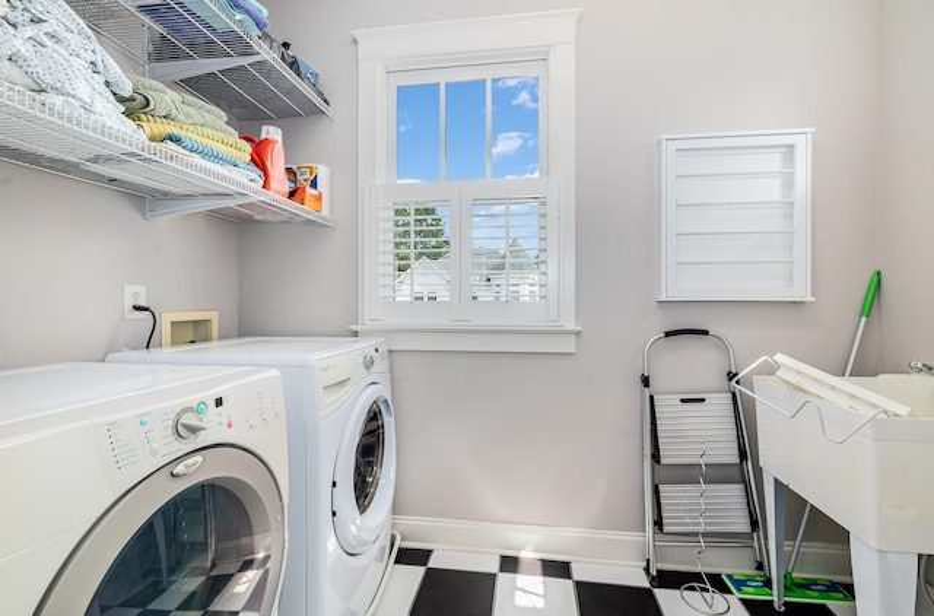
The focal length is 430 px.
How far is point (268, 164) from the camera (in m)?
1.606
